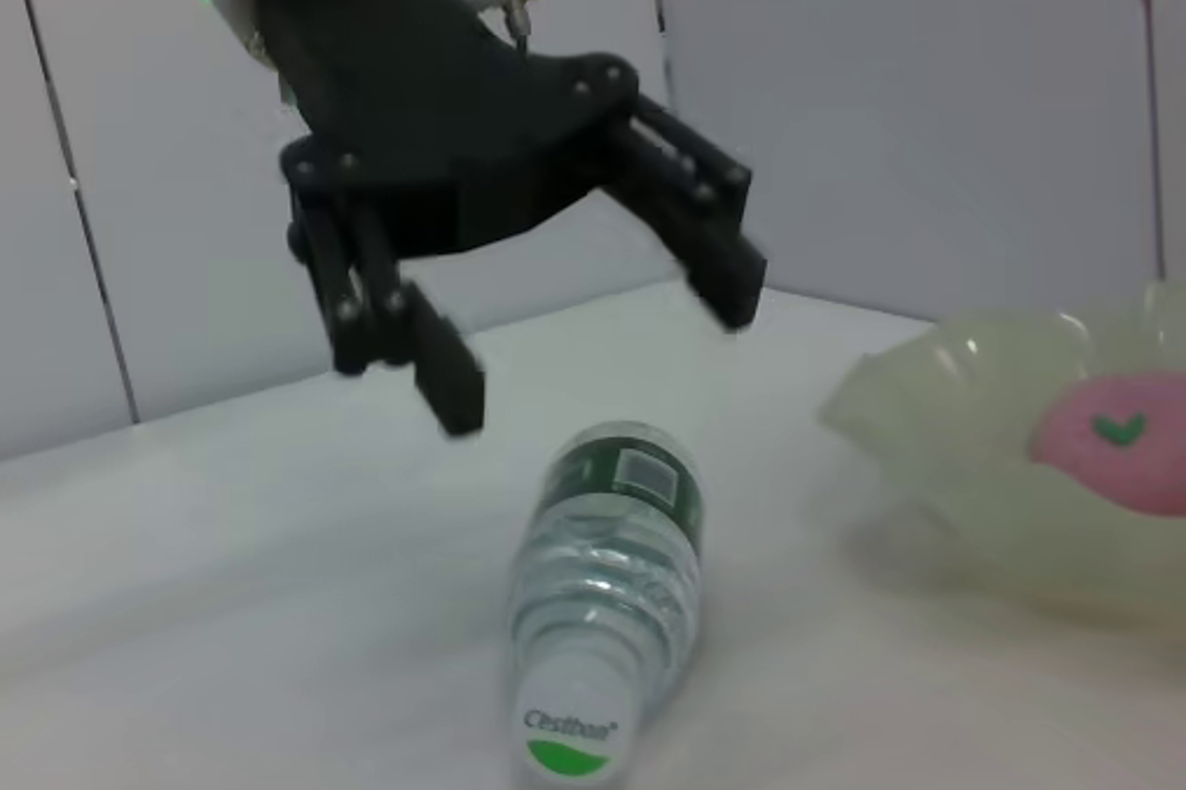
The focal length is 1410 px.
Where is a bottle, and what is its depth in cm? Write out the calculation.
Position in the image: (607, 583)
Edges: (508, 612), (698, 617)
Size in pixels = sqrt((698 - 508)**2 + (617 - 612)**2) = 190 px
Actual size ~ 5.8 cm
Distance = focal length * actual size / size in pixels = 1410 * 5.8 / 190 = 43.0 cm
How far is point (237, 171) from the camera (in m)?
0.89
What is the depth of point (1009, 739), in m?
0.39
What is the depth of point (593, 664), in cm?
37.7
